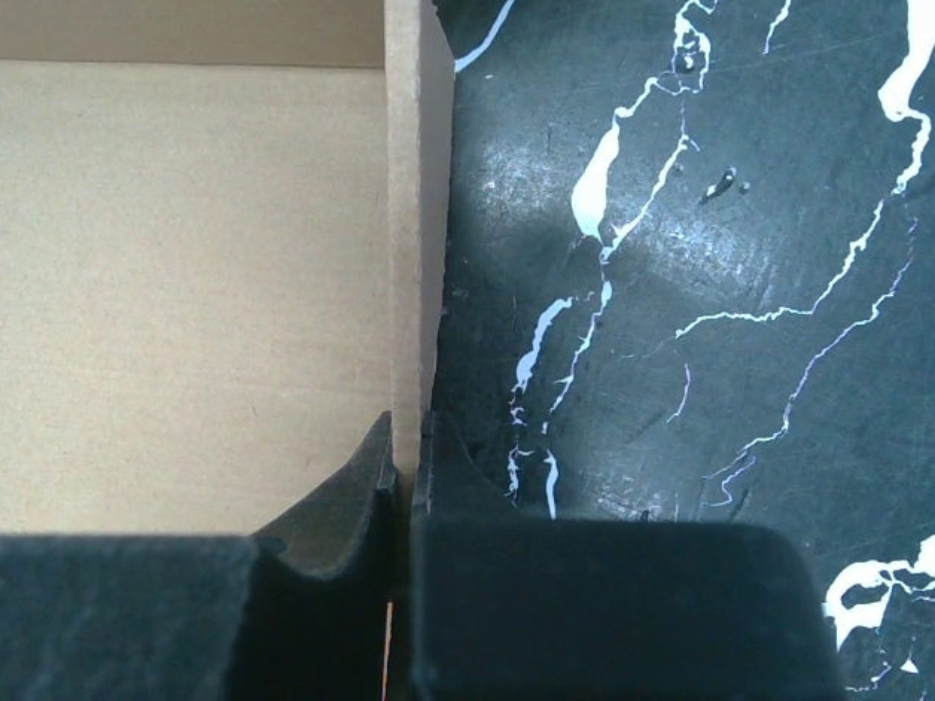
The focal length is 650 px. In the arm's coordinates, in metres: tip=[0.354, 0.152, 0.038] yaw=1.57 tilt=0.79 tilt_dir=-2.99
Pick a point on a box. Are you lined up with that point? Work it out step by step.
Box: at (133, 165)
Spot straight below the gripper: (428, 410)
Error right in the picture ≈ -0.076 m
Error up in the picture ≈ 0.064 m
Picture right, in the arm's axes = (cos(yaw), sin(yaw)) = (cos(1.57), sin(1.57)) = (0.001, 1.000)
Picture up, in the arm's axes = (-sin(yaw), cos(yaw)) = (-1.000, 0.001)
Move = error right × picture right + error up × picture up = -0.076 × (0.001, 1.000) + 0.064 × (-1.000, 0.001) = (-0.064, -0.076) m
Goal = tip + move = (0.354, 0.152) + (-0.064, -0.076) = (0.290, 0.076) m
Distance to move = √((-0.064)² + (-0.076)²) = 0.099 m
Lined up (within 0.02 m)? 0.099 ≥ 0.02, so no
